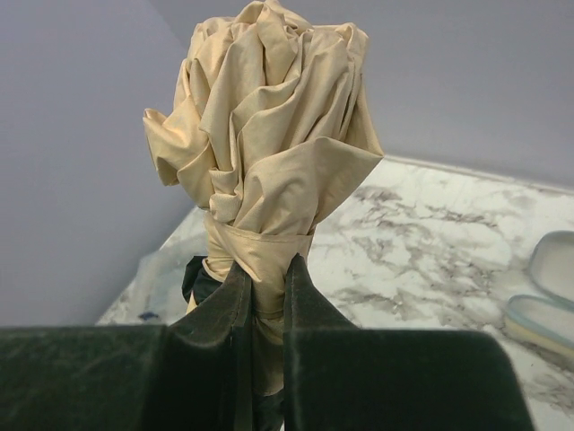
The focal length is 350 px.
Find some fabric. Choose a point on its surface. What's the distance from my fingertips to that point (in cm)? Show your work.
Where the fingertips would meet: pixel (274, 264), depth ~ 14.9 cm
Fabric: pixel (270, 118), depth ~ 10.3 cm
Forward = object depth - fingertip depth = 10.3 - 14.9 = -4.6 cm
Right of the fingertips ~ 0.1 cm
Down from the fingertips ~ -4.9 cm
Straight-line distance = sqrt(forward**2 + right**2 + down**2) = sqrt((-4.6)**2 + 0.1**2 + (-4.9)**2) = 6.7 cm
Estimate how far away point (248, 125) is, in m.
0.104
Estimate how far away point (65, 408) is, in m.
0.029
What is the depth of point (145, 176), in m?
0.772
